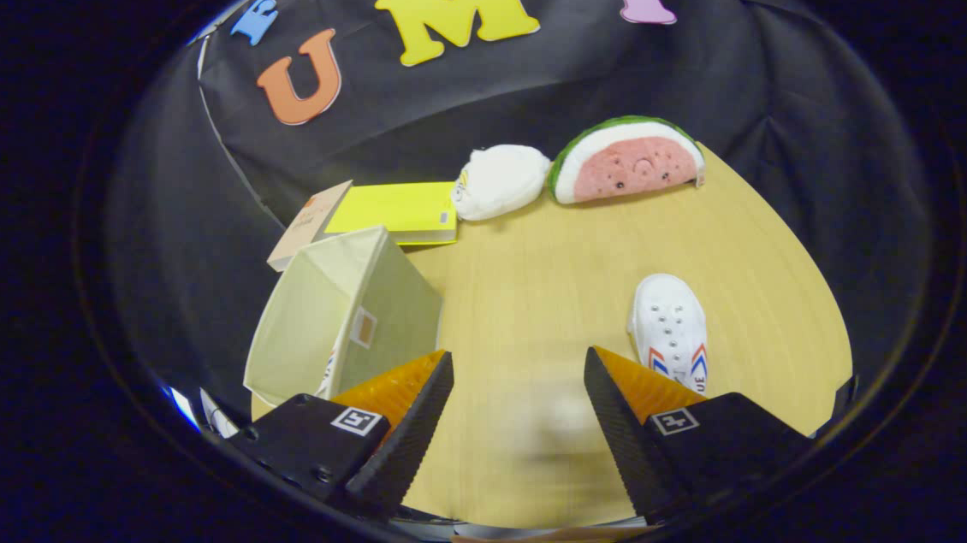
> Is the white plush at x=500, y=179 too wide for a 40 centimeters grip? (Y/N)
N.
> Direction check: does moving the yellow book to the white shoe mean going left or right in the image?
Right.
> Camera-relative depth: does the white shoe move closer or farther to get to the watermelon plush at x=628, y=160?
Farther.
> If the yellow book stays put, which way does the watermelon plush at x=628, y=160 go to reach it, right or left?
Left.
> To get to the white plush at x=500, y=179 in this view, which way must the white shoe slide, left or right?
Left.
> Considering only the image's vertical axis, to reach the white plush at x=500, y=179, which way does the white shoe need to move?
Up.
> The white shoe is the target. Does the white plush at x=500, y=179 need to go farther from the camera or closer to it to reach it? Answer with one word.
Closer.
